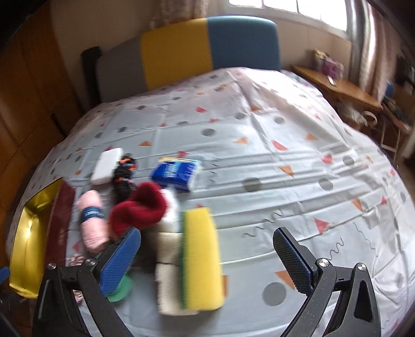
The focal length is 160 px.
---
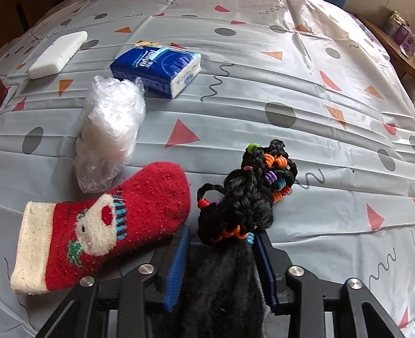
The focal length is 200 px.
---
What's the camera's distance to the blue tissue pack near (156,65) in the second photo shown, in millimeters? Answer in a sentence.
The estimated depth of the blue tissue pack near (156,65) in the second photo shown from the camera is 157 mm.

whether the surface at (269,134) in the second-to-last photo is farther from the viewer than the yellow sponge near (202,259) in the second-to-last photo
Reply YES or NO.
YES

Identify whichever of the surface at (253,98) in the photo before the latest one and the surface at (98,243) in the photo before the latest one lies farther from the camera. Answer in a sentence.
Between the surface at (253,98) in the photo before the latest one and the surface at (98,243) in the photo before the latest one, the object deeper in the scene is the surface at (253,98) in the photo before the latest one.

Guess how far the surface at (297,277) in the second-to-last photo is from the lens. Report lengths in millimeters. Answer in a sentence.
The surface at (297,277) in the second-to-last photo lies at roughly 65 mm from the camera.

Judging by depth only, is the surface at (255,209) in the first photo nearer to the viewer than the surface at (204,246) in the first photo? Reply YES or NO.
NO

